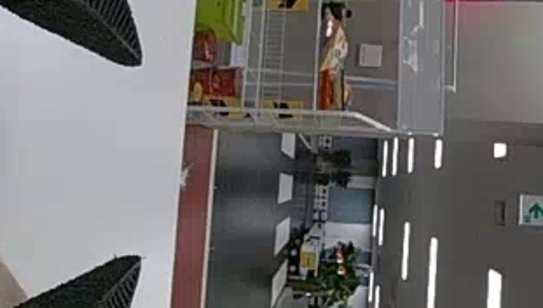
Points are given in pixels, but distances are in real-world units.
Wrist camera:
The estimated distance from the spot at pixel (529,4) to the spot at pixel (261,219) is 400 cm.
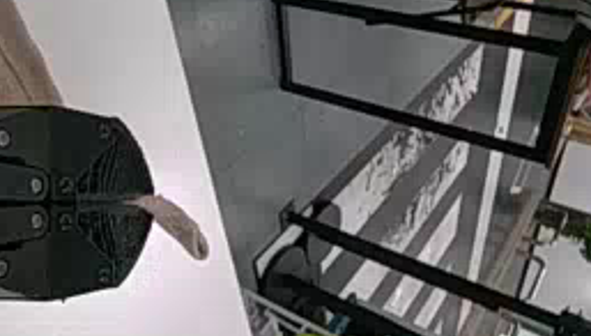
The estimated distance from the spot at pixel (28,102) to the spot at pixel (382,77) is 231 cm.
